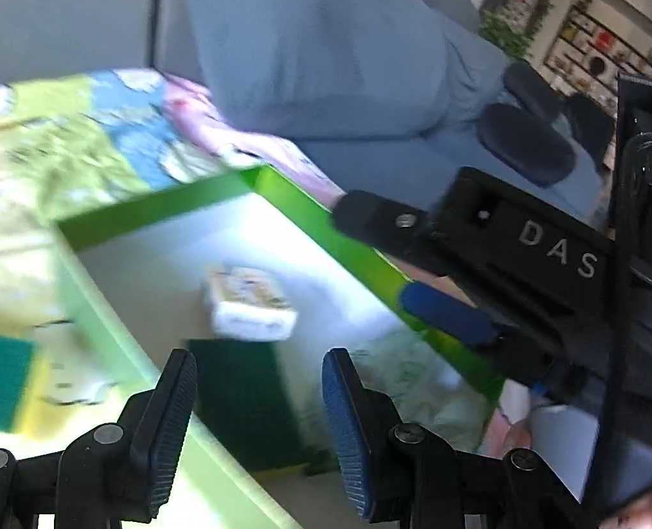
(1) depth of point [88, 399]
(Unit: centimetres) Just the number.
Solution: 20.0
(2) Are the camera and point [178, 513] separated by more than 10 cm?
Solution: yep
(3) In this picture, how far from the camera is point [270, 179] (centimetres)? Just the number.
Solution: 34.0
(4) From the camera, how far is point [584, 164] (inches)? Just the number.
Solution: 48.3
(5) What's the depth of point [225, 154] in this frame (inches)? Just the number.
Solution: 19.9
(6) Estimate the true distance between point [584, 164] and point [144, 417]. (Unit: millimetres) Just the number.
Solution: 1594
